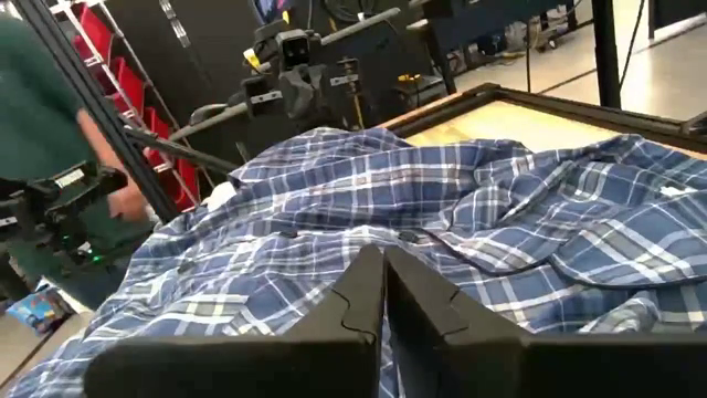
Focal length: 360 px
[request] How far back from the lens is the plaid shirt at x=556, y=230? (in centimetres) Roughly is fine. Leave out the unit.
[reply] 30
[request] Exercise: find the lateral displacement from the fingertips to the plaid shirt. (in centimetres) Roughly is fine.
[reply] 17 right
